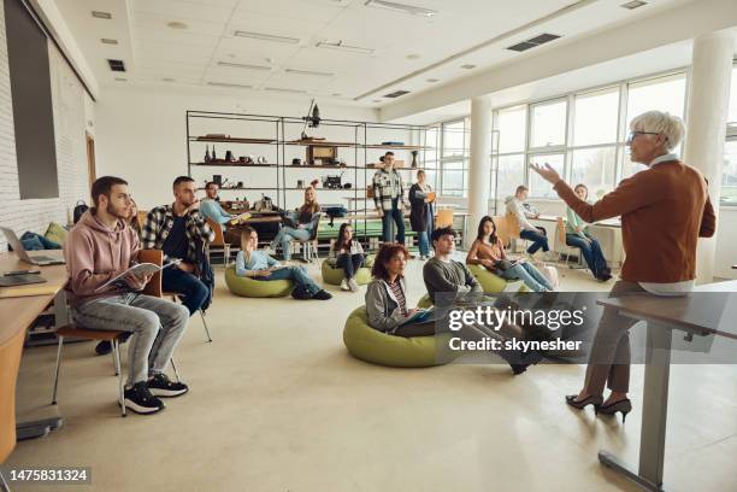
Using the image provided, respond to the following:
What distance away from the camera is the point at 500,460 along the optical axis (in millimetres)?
2252

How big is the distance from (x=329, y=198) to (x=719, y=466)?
11167mm

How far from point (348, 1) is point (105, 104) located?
7496 millimetres

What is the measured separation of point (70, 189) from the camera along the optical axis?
7004 millimetres

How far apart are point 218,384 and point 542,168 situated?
234 centimetres

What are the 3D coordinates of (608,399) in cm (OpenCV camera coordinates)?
(132, 84, 267)

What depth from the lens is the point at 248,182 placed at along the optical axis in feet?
38.8

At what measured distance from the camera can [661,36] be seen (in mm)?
5844

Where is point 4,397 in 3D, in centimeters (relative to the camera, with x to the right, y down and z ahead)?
(-107, 44, 143)

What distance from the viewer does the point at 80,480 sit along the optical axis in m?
2.09

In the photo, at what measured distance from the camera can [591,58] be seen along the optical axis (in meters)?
6.80

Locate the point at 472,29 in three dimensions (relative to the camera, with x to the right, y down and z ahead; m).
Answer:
(1.37, -2.84, 6.39)

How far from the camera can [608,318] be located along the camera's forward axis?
2410 millimetres

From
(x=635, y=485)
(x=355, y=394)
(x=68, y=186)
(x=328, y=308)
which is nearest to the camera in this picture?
(x=635, y=485)

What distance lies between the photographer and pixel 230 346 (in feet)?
12.6

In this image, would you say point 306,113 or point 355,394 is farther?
point 306,113

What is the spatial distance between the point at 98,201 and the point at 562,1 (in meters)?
5.18

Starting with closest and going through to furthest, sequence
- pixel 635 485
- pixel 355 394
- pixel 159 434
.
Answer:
pixel 635 485, pixel 159 434, pixel 355 394

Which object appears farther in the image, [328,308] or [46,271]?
[328,308]

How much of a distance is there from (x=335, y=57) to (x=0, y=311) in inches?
270

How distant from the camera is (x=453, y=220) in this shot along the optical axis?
9.69 meters

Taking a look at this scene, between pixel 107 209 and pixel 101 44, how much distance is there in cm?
551

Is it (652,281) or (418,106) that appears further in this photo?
(418,106)
